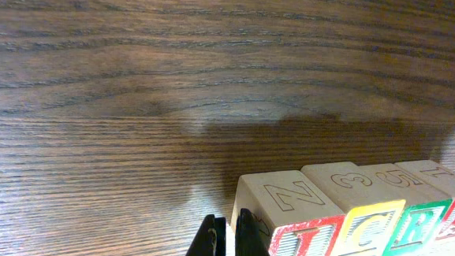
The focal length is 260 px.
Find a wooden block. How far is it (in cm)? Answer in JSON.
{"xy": [428, 201], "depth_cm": 10.6}
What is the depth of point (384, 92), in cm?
11.3
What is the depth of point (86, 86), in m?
0.075
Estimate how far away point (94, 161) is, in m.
0.085
